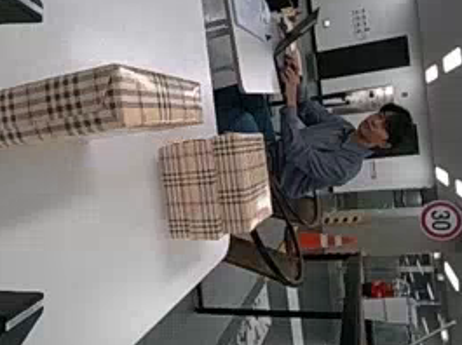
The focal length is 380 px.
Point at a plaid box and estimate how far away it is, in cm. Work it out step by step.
Position in the image: (110, 98)
Opposite edges: (78, 72), (85, 134)
Span in the image = sqrt((85 - 78)^2 + (134 - 72)^2) = 62 px
True span ≈ 3.0 cm
Distance = focal length * true span / span in the image = 380 * 3.0 / 62 = 18.4 cm
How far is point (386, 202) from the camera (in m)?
7.701
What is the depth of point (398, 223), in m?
6.789
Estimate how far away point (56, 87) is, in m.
0.187
